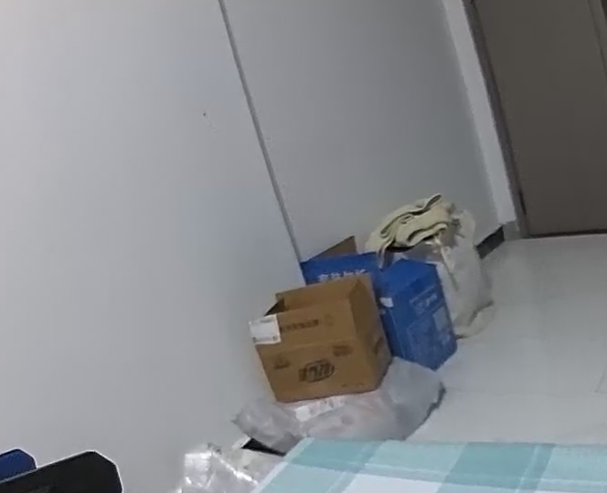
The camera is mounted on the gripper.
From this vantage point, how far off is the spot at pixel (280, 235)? The depth is 150.9 centimeters.
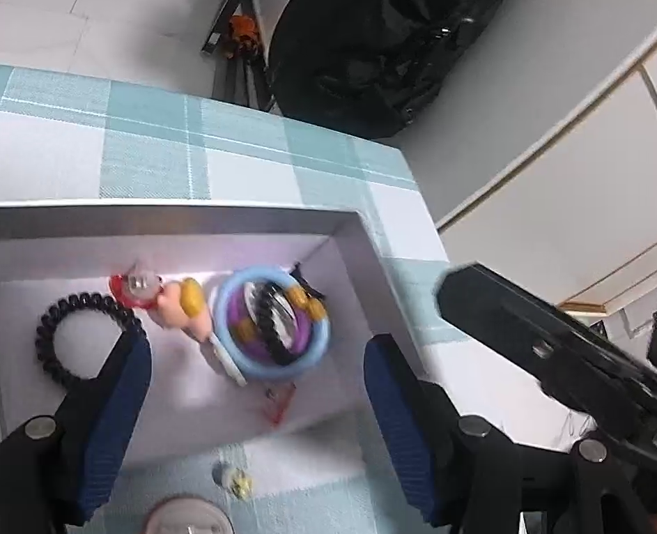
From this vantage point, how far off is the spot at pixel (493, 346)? The depth is 12.2 centimeters.
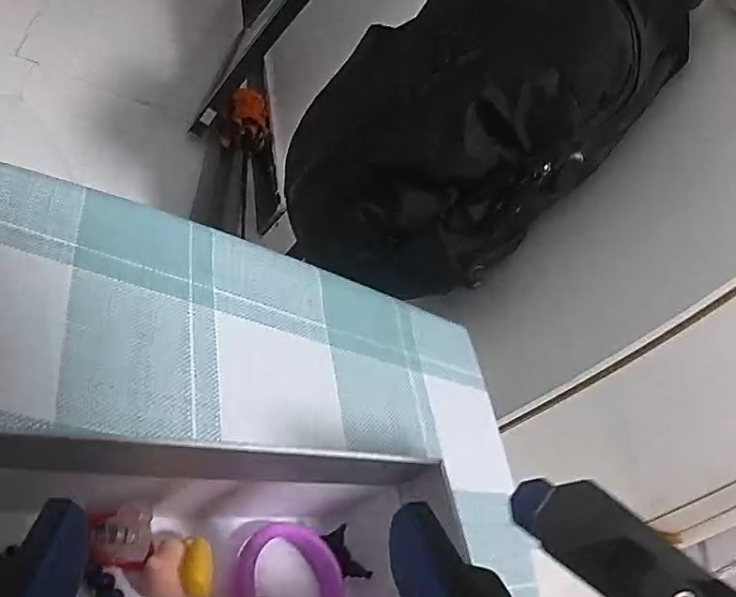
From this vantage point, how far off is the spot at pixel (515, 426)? The depth is 55.4 centimeters.
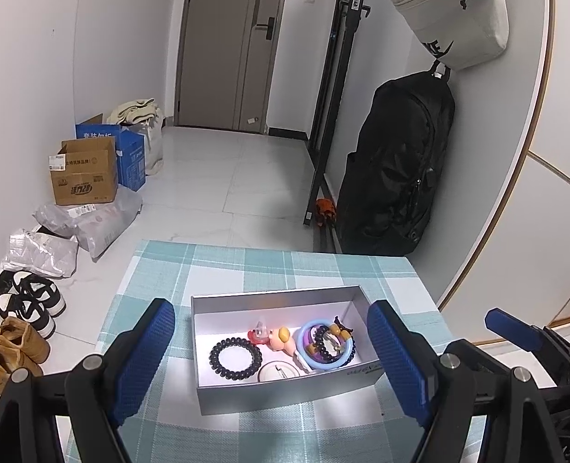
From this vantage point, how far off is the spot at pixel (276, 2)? The depth is 181.2 centimeters.
